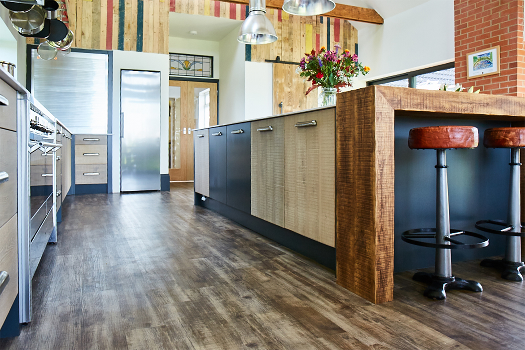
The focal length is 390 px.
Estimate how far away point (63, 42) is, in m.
4.504
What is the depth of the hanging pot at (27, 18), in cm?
304.9
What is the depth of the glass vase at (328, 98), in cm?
263.9
